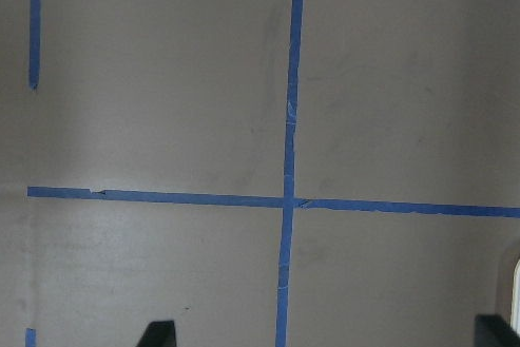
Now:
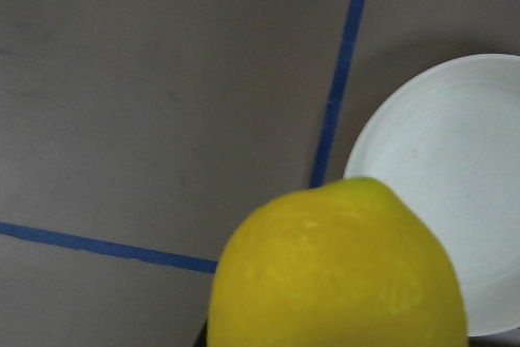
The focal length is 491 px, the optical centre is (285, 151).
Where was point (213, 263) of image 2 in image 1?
[470, 207]
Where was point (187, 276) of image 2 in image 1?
[453, 221]
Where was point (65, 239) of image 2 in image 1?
[363, 205]
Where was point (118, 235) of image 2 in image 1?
[400, 197]
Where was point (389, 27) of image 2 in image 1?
out of view
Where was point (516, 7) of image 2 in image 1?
out of view
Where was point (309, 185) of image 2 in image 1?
out of view
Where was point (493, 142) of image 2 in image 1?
out of view
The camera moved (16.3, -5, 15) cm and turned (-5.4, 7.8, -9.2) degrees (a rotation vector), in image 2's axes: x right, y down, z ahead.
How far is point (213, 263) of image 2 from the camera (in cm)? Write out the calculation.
Match in image 1: (470, 207)
Lens distortion: small
Corrected for the turn = (470, 207) rotated by (5.4, -7.8, 9.2) degrees = (389, 182)
Shift in x = 389 − 213 = 176 px
Pixels from centre = 389 − 285 = 104 px
Depth = (focal length × move right − pixels from centre × move ahead) / shift = (491 × 16.3 − 104 × 15) / 176 = (8003.3 − 1560) / 176 = 6443.3 / 176 = 36.6 cm
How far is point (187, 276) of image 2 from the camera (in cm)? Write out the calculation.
Match in image 1: (453, 221)
Lens distortion: small
Corrected for the turn = (453, 221) rotated by (5.4, -7.8, 9.2) degrees = (371, 192)
Shift in x = 371 − 187 = 184 px
Pixels from centre = 371 − 285 = 86 px
Depth = (focal length × move right − pixels from centre × move ahead) / shift = (491 × 16.3 − 86 × 15) / 184 = (8003.3 − 1290) / 184 = 6713.3 / 184 = 36.5 cm
